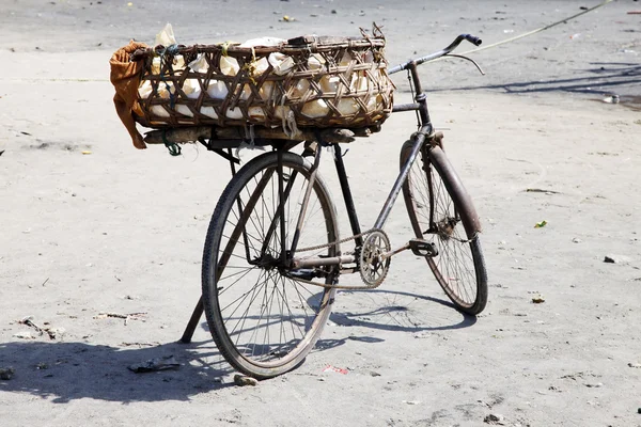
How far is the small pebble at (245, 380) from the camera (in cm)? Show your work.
Endpoints: (233, 380), (258, 381)
Real size ≈ 10.1 cm
Size in pixels = √((258 - 233)² + (381 - 380)²) = 25 px
Focal length ≈ 930 px
Depth = focal length · real size / size in pixels = 930 · 10.1 / 25 = 375.7 cm
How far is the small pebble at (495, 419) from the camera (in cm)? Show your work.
Endpoints: (483, 418), (504, 421)
Real size ≈ 7.9 cm
Size in pixels = √((504 - 483)² + (421 - 418)²) = 21 px
Depth = focal length · real size / size in pixels = 930 · 7.9 / 21 = 349.9 cm
